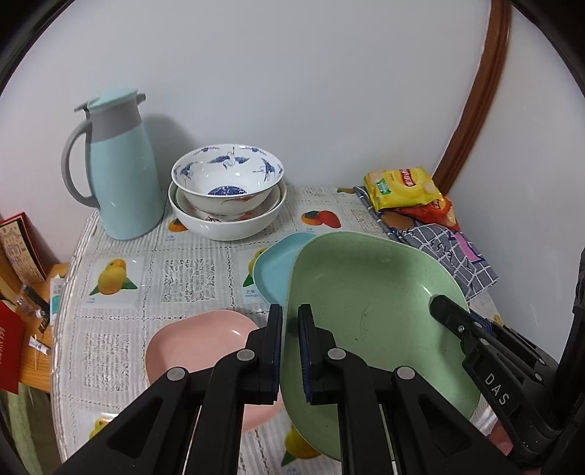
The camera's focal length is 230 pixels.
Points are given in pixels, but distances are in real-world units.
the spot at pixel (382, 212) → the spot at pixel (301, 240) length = 0.256 m
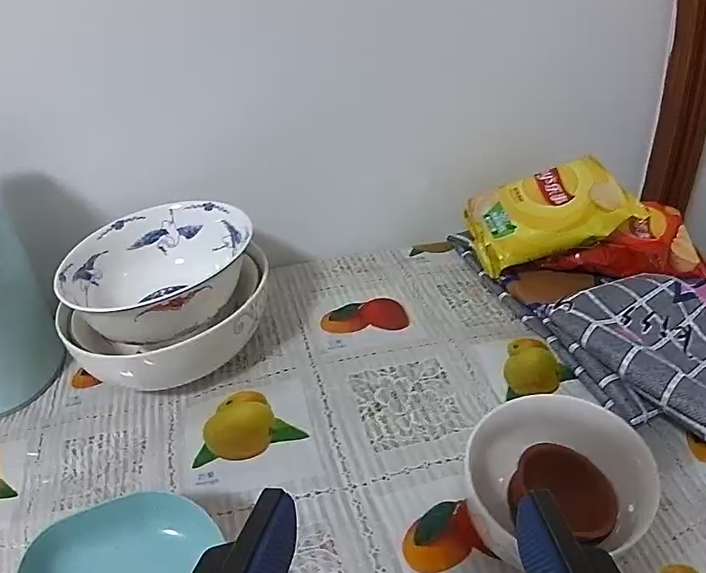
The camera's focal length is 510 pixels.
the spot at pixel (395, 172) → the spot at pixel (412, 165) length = 0.022 m
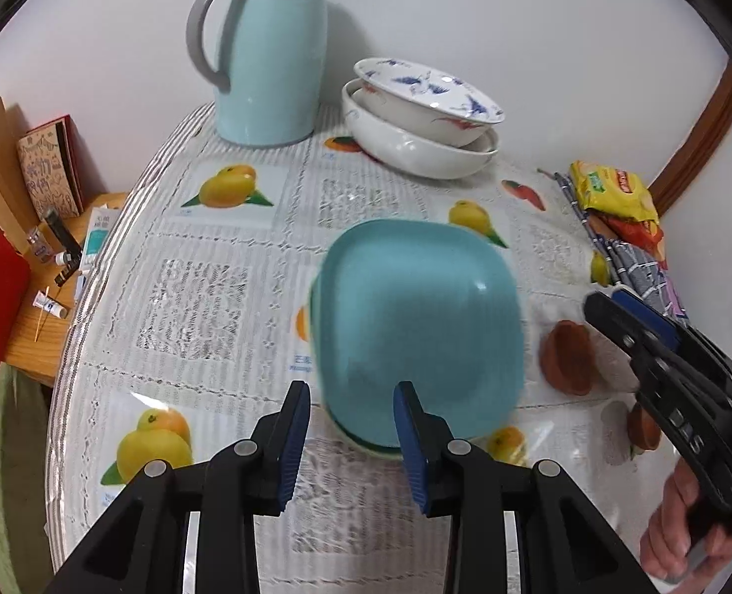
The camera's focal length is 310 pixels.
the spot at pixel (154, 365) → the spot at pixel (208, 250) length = 0.101 m
